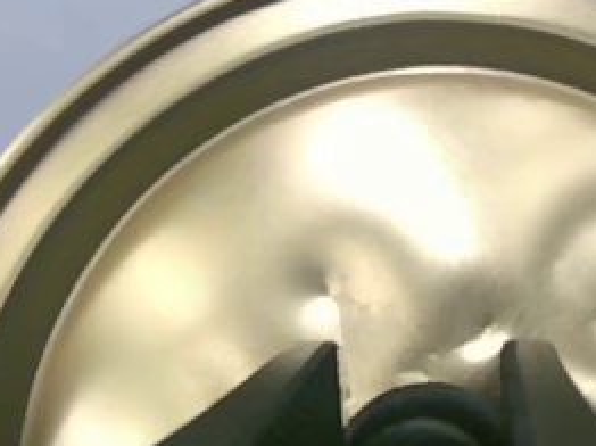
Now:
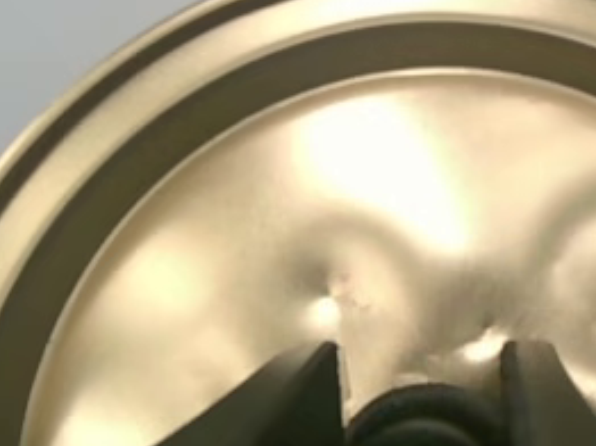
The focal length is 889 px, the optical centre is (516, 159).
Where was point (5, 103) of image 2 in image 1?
out of view
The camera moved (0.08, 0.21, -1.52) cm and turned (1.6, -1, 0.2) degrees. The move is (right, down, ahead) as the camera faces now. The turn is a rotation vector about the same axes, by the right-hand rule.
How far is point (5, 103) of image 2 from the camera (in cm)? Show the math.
Match in image 1: out of view, so can't triangulate
Depth ≈ 41.6 cm
